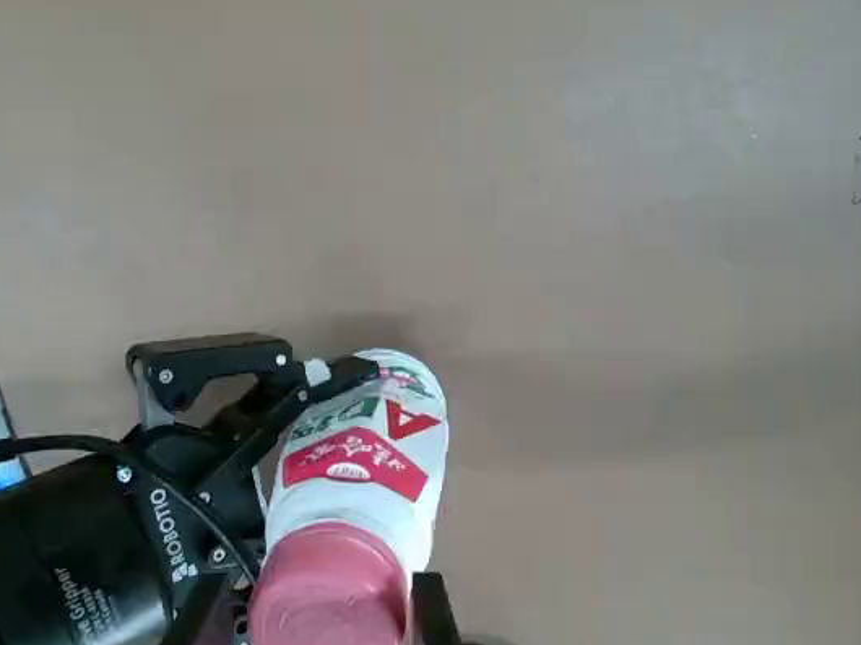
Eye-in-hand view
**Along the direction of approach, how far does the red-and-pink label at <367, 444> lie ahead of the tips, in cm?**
5.1 centimetres

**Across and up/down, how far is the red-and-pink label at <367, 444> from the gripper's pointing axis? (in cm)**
Right: 1.1 centimetres, then up: 2.7 centimetres

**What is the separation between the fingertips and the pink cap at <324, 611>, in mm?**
7 millimetres

